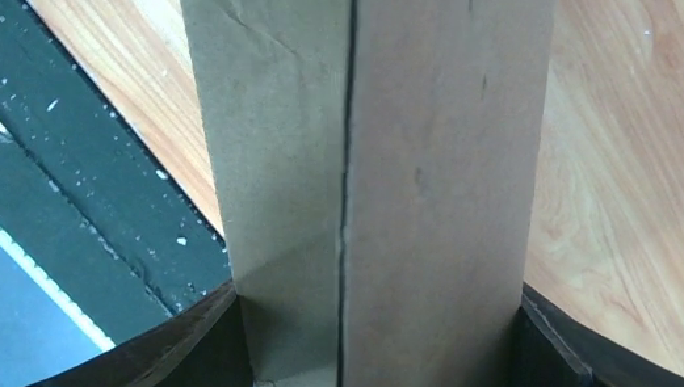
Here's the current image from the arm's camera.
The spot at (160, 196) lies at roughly 0.345 meters from the camera.
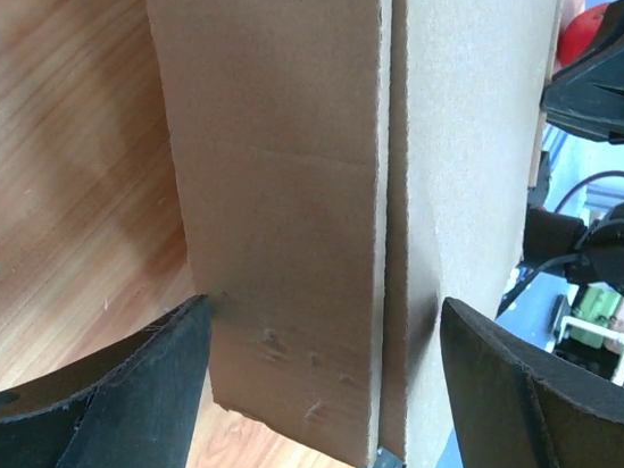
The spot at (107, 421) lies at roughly 0.079 meters from the camera.
